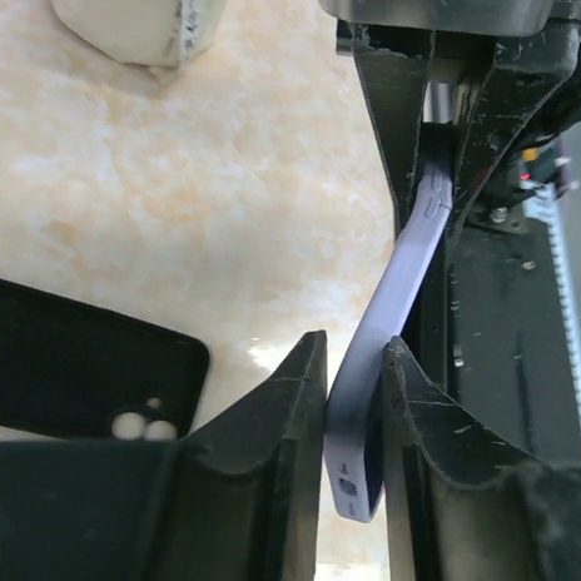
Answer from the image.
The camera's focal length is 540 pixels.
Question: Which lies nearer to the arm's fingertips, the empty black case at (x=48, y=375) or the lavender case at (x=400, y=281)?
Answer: The lavender case

